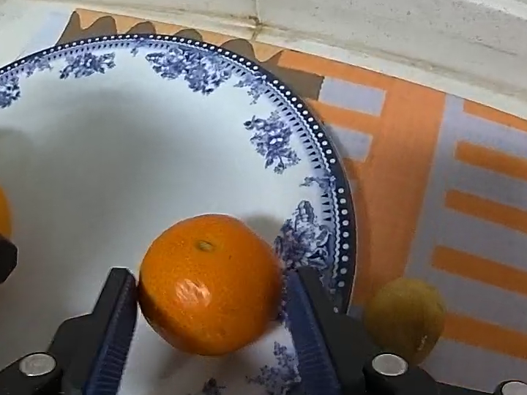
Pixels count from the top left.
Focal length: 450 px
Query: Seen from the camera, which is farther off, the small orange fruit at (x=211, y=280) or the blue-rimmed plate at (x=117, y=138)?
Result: The blue-rimmed plate.
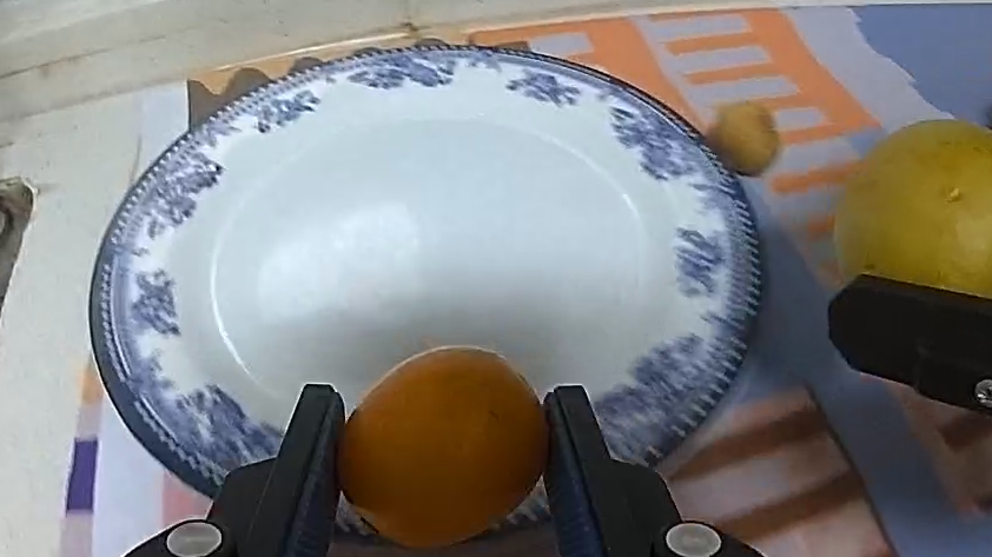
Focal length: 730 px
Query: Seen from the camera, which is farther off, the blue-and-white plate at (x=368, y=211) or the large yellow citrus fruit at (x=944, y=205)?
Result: The blue-and-white plate.
